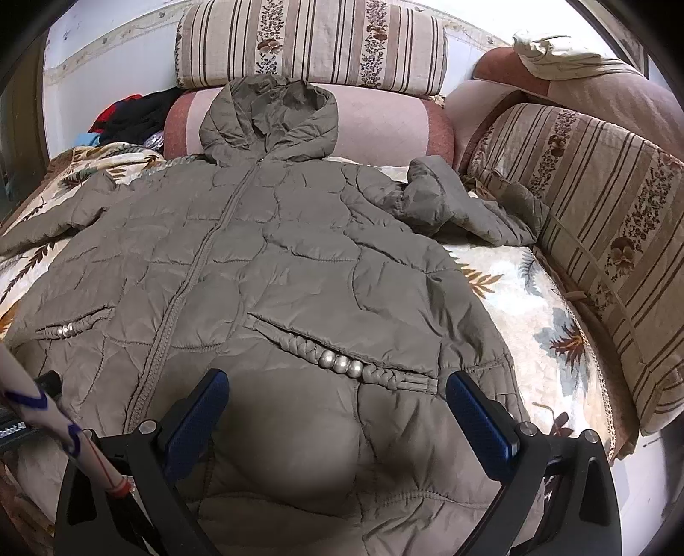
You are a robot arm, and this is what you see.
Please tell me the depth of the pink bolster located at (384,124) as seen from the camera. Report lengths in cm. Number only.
54.7
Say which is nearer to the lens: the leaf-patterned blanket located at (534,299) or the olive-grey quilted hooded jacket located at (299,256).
olive-grey quilted hooded jacket
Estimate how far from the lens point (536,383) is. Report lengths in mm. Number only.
195
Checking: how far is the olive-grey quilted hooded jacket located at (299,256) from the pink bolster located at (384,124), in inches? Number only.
20.6
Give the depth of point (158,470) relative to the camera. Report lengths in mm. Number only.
44
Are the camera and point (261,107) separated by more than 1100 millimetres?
no
